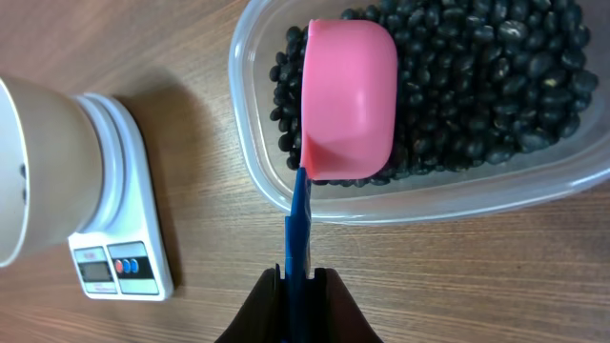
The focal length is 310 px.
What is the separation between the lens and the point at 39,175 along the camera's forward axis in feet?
0.729

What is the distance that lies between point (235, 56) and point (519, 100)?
0.434 ft

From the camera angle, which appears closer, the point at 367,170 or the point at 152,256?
the point at 367,170

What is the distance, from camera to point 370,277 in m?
0.206

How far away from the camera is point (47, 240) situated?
251mm

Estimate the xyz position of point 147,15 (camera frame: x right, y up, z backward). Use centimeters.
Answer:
(-14.9, 15.0, -29.6)

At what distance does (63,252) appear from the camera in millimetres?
416

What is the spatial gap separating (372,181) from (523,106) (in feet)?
0.242

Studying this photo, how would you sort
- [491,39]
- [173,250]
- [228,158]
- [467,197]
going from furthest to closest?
[173,250] → [228,158] → [491,39] → [467,197]

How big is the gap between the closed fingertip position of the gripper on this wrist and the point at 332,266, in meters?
0.131

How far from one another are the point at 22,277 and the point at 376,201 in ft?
2.021

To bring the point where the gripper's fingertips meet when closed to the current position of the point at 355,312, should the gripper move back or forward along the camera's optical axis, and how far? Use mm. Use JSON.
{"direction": "back", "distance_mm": 28}

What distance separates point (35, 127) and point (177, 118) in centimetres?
10.2

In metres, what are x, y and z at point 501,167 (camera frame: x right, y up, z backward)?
(0.087, 0.002, -0.134)

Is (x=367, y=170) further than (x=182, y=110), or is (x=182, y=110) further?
(x=182, y=110)

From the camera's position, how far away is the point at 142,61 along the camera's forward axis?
12.01 inches

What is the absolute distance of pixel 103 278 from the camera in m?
0.338

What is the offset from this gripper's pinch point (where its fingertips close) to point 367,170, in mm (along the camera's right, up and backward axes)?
(28, 35, -37)

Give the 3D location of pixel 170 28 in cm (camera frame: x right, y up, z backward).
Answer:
(-12.1, 13.1, -28.2)

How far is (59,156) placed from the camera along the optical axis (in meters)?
0.236

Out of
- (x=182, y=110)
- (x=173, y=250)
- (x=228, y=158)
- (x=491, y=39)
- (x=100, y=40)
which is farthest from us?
(x=100, y=40)

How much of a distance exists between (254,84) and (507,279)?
0.173 m

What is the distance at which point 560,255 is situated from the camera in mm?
156

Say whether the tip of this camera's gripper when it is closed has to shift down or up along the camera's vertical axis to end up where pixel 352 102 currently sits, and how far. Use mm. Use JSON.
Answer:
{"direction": "up", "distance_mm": 62}

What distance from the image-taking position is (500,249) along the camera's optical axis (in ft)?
0.553

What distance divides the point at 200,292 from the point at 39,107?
20.1cm

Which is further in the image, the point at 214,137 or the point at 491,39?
the point at 214,137
